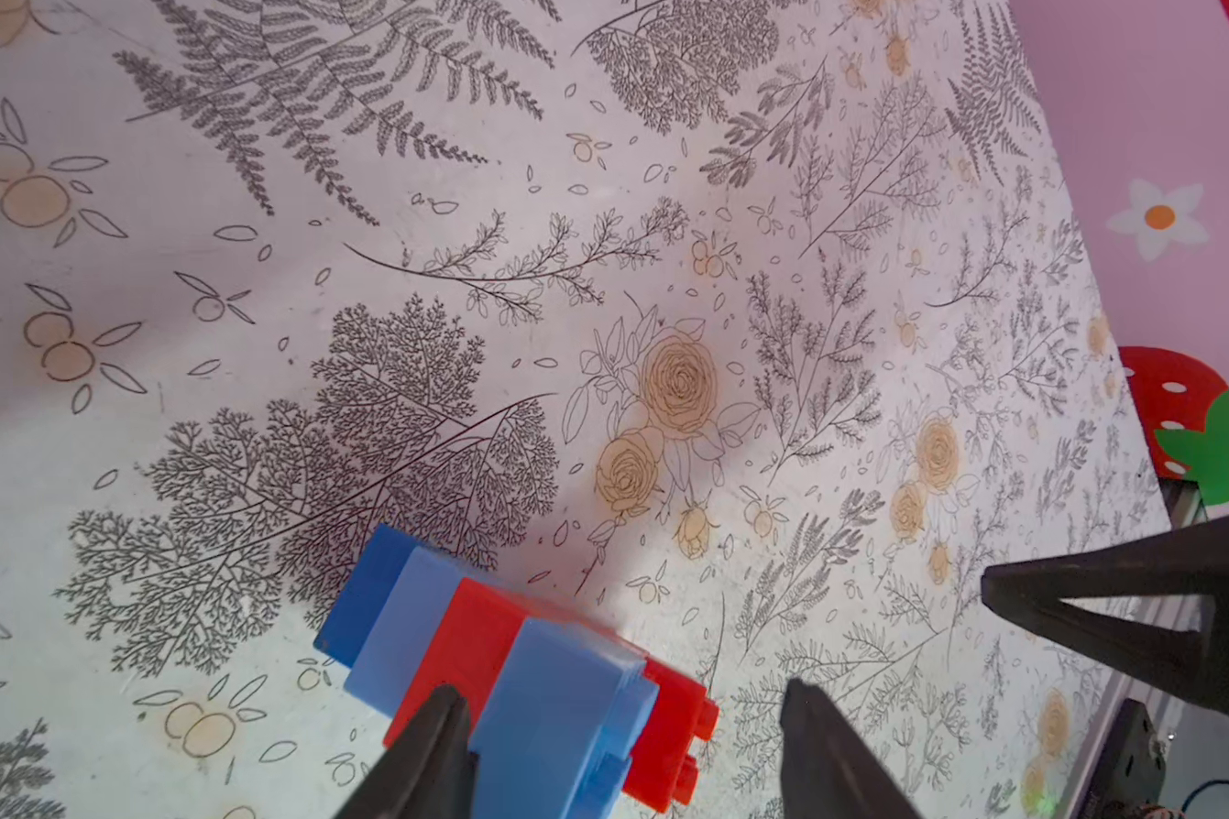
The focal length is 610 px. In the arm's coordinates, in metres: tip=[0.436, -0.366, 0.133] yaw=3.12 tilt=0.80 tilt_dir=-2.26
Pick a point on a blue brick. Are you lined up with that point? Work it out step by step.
Blue brick: pixel (361, 601)
Spot straight below the gripper: (432, 572)
Error right in the picture ~ -0.024 m
Error up in the picture ~ -0.002 m
Picture right, in the arm's axes = (cos(yaw), sin(yaw)) = (cos(3.12), sin(3.12)) = (-1.000, 0.022)
Picture up, in the arm's axes = (-sin(yaw), cos(yaw)) = (-0.022, -1.000)
Move = error right * picture right + error up * picture up = -0.024 * (-1.000, 0.022) + (-0.002) * (-0.022, -1.000) = (0.024, 0.001) m
Target = tip + move = (0.436, -0.366) + (0.024, 0.001) = (0.460, -0.365) m
Distance to move = sqrt(0.024**2 + 0.001**2) = 0.024 m
Lined up (within 0.02 m)? 0.024 >= 0.02, so no
